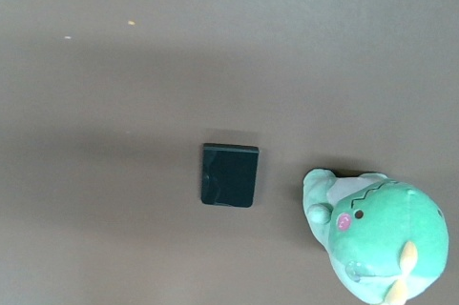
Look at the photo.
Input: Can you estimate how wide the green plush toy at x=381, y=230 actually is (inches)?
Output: 3.9 in.
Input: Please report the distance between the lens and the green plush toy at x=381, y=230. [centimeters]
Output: 32.2 cm.
